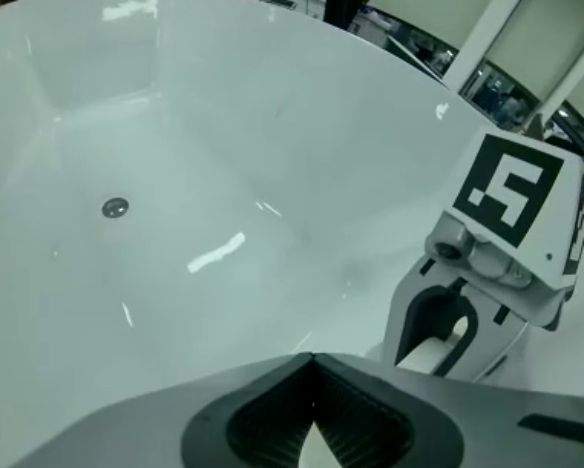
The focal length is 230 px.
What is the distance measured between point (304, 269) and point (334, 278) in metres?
0.07

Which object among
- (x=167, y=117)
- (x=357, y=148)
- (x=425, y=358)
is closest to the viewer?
(x=425, y=358)

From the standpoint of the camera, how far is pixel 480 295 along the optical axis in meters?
0.12

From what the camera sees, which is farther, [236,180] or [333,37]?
[236,180]

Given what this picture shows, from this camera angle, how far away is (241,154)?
0.62 m

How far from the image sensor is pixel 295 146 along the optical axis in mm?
521

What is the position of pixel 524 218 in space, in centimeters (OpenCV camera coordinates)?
(12.0, -0.9, 8.7)

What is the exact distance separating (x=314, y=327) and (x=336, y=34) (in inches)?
23.62

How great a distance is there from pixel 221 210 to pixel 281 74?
35.5cm

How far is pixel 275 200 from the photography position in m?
0.60

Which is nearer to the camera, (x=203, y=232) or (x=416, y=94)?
(x=416, y=94)

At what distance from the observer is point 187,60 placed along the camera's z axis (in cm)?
64.3

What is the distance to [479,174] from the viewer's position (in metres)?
0.12

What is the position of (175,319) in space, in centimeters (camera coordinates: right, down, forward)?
(-22.2, 16.0, 40.1)

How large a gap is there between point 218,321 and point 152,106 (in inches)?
31.83

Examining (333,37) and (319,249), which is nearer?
(333,37)

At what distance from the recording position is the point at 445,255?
0.465 feet

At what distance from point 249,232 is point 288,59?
0.41 meters

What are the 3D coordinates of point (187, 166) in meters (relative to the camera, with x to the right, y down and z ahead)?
(-0.297, -0.192, 0.623)

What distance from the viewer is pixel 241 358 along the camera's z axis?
1.282 ft

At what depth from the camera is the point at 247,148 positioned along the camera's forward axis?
60.4cm

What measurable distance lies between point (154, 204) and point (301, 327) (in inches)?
17.69

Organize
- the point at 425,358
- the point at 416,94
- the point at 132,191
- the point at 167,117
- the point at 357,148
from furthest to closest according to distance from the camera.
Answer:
1. the point at 167,117
2. the point at 132,191
3. the point at 357,148
4. the point at 416,94
5. the point at 425,358
